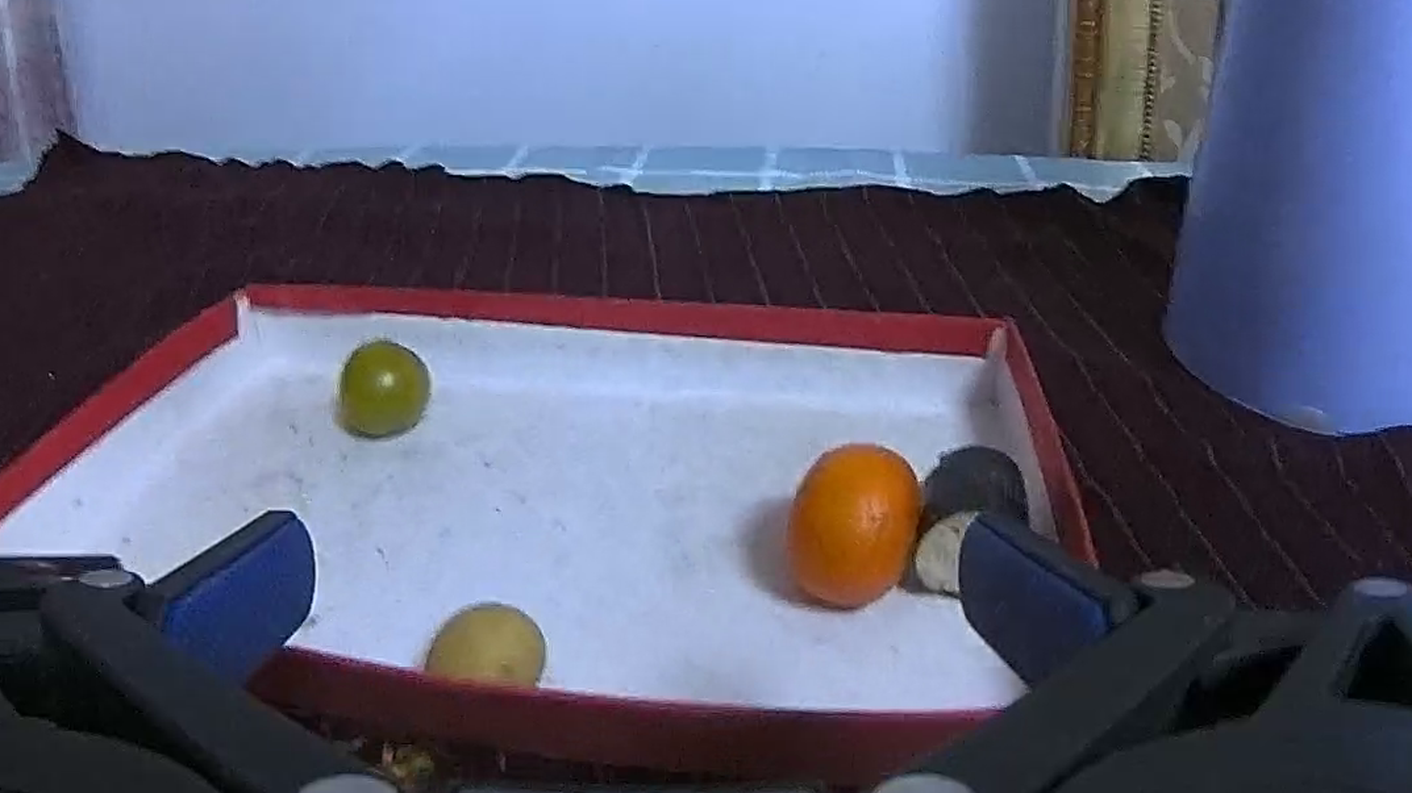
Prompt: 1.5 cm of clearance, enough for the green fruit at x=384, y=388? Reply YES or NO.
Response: NO

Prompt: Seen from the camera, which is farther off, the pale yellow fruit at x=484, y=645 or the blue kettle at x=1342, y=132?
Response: blue kettle

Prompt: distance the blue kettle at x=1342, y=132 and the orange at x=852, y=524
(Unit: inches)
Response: 9.3

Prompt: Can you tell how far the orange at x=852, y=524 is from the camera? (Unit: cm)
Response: 23.7

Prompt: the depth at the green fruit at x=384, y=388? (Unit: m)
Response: 0.334

